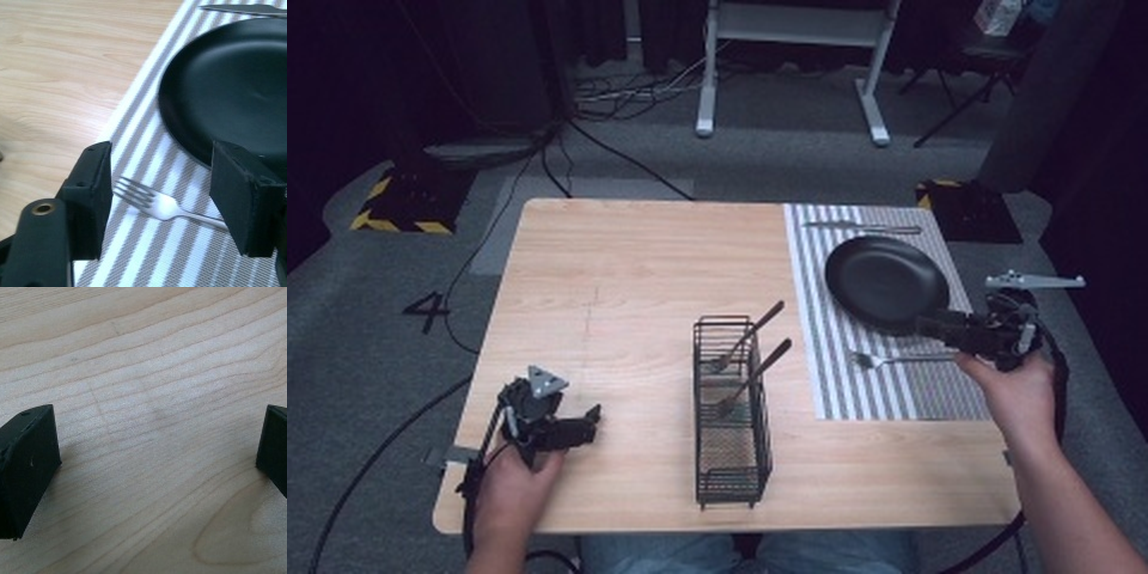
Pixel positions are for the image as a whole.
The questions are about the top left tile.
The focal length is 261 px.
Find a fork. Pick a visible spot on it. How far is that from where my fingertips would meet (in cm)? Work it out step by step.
Where the fingertips would meet: pixel (161, 158), depth ~ 11.2 cm
Fork: pixel (159, 205), depth ~ 24.4 cm
Forward = object depth - fingertip depth = 24.4 - 11.2 = 13.2 cm
Right of the fingertips ~ 0.9 cm
Down from the fingertips ~ 5.1 cm
Total distance = sqrt(forward**2 + right**2 + down**2) = sqrt(13.2**2 + 0.9**2 + 5.1**2) = 14.2 cm
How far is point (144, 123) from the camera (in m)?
0.30
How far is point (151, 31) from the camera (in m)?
0.38
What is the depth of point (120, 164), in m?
0.28
